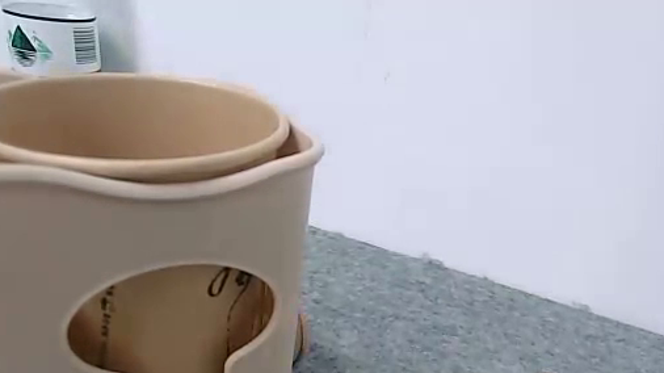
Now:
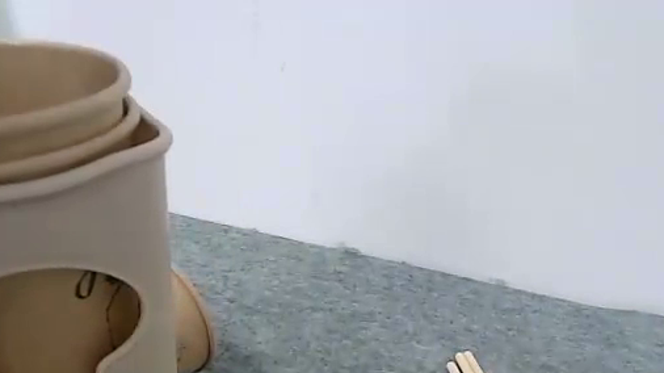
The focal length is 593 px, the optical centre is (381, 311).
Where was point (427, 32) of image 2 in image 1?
[535, 50]
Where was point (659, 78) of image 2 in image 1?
out of view
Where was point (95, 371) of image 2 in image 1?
[223, 364]
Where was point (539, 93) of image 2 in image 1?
[647, 119]
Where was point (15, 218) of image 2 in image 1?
[183, 216]
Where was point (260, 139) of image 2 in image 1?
[355, 146]
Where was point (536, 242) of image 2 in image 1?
[625, 269]
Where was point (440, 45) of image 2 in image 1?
[547, 64]
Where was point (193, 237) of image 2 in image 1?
hidden
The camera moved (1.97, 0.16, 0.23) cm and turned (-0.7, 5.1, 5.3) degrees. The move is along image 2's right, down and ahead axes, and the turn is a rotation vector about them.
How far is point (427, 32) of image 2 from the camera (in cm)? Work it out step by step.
Same point in image 1: (535, 50)
Lens distortion: small
With the camera's turn undone = (535, 50) rotated by (0.7, -5.1, -5.3) degrees = (456, 35)
Disparity in x = 456 - 427 = 29 px
Pixels from centre = 456 - 381 = 75 px
Depth = (focal length * move right - pixels from centre * move ahead) / disparity = (593 * 1.97 - 75 * 0.23) / 29 = (1168.21 - 17.25) / 29 = 1150.96 / 29 = 39.7 cm
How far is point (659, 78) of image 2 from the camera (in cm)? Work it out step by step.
Same point in image 1: out of view, so can't triangulate
Estimated depth: about 37.7 cm
